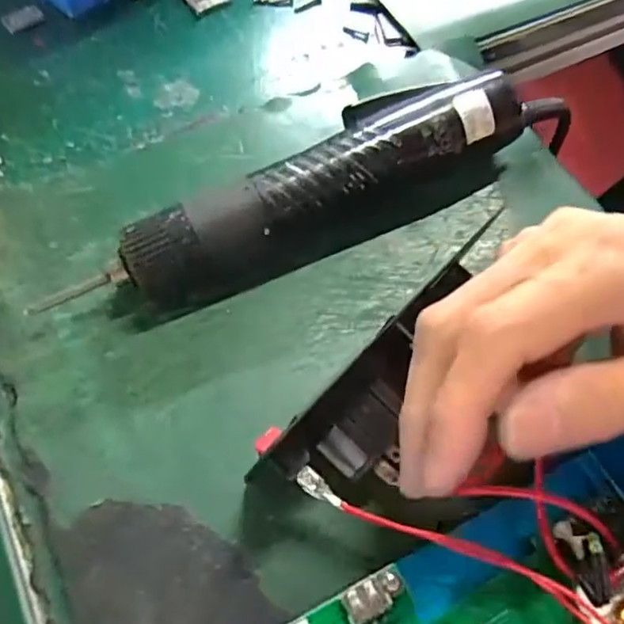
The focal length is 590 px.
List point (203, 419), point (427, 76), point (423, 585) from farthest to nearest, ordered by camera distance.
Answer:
1. point (427, 76)
2. point (203, 419)
3. point (423, 585)

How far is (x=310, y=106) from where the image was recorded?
0.328m

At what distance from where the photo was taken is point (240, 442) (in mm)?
239

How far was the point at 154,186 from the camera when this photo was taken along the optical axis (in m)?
0.298

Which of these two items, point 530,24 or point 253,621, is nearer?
point 253,621

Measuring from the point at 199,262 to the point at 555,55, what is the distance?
307 millimetres

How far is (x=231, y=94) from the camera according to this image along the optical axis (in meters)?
0.329

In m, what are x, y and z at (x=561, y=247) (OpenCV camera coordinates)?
(0.073, -0.019, 0.173)

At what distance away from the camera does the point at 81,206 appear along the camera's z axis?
11.37 inches

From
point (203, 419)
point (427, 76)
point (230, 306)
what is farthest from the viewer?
point (427, 76)

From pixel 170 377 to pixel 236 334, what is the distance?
0.110 ft

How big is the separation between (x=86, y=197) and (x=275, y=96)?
0.116 m

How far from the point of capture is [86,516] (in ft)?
0.728

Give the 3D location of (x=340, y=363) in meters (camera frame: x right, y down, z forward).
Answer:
(0.012, 0.023, 0.258)

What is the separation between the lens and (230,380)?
0.822 ft

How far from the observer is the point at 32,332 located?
10.07 inches

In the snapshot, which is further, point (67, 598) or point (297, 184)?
point (297, 184)

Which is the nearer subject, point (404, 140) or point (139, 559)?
point (139, 559)

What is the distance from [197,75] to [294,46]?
2.36 inches

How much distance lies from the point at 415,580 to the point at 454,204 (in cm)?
17.5

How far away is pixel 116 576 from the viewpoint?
0.702 feet

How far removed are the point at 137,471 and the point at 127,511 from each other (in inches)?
0.58

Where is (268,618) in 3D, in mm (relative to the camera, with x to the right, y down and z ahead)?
(-15, 108, 208)
